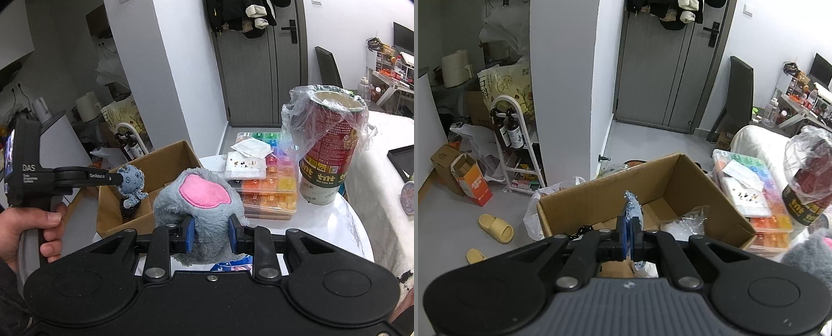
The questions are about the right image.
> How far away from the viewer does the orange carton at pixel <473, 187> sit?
93 cm
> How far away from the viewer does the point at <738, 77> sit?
124 cm
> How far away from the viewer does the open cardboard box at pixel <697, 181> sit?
27 cm
